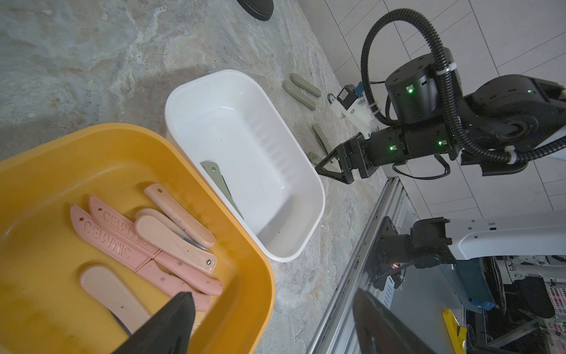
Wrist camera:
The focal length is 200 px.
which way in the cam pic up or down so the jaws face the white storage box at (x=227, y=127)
Up.
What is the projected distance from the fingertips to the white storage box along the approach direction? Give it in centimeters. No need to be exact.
26 cm.
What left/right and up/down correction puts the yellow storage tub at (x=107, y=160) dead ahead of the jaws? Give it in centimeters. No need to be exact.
17 cm left, 2 cm up.
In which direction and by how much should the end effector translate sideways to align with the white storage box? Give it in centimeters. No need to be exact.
8 cm left.
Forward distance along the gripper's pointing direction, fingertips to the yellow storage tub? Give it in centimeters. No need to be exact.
13 cm.
